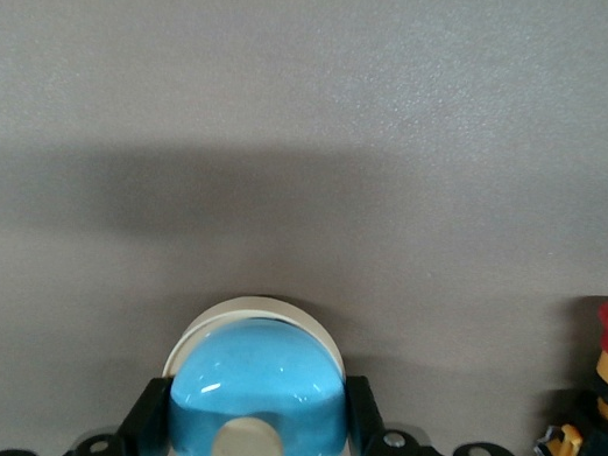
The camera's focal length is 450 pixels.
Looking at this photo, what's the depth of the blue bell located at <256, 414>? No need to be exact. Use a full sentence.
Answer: From the look of it, the blue bell located at <256, 414> is 121 mm from the camera.
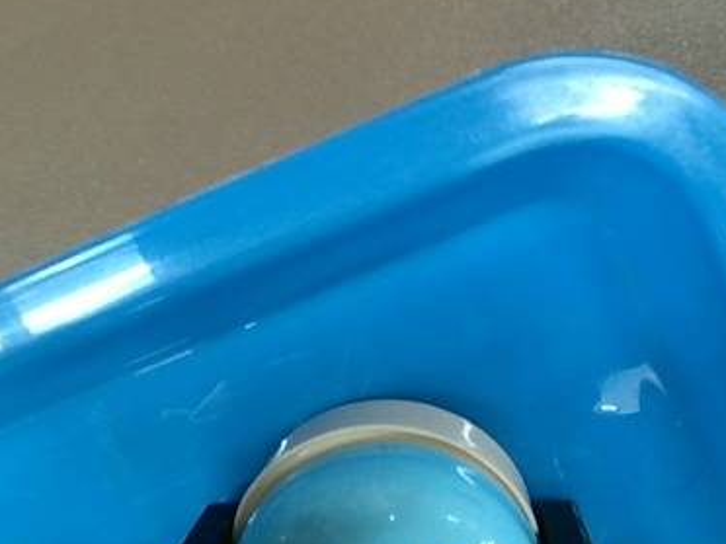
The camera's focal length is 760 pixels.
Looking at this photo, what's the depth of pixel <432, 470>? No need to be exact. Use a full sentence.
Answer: From the look of it, pixel <432, 470> is 128 mm from the camera.
